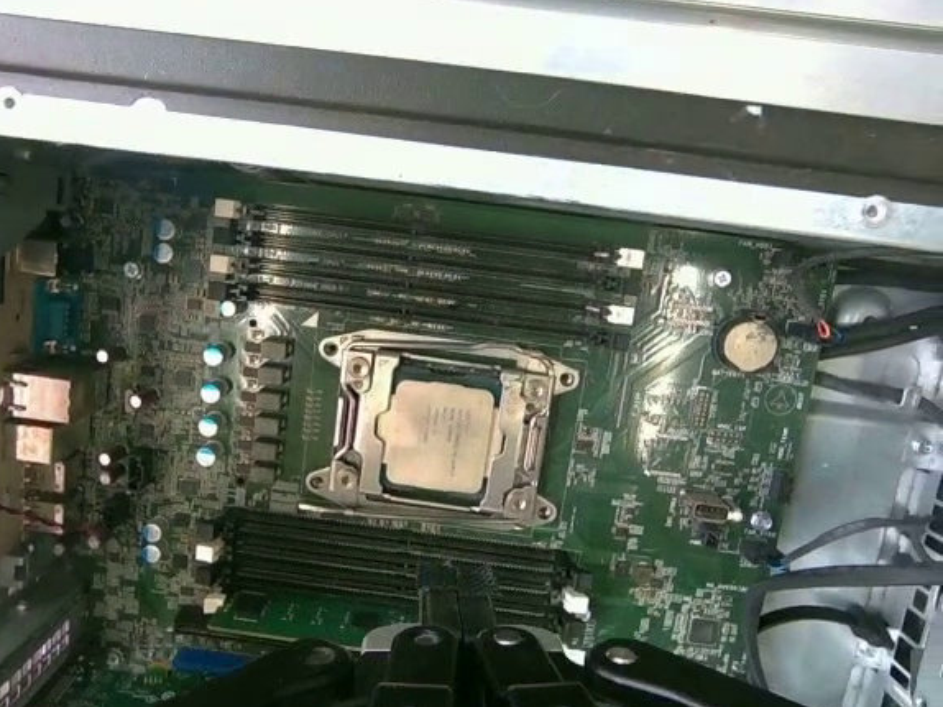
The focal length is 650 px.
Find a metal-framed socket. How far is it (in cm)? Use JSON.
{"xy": [357, 434], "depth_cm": 26.2}
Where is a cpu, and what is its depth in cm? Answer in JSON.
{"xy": [444, 438], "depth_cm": 25.8}
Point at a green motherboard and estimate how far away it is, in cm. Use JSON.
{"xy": [680, 434], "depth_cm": 26.3}
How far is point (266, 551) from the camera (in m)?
0.274
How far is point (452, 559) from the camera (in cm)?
27.1
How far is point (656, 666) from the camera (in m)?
0.105
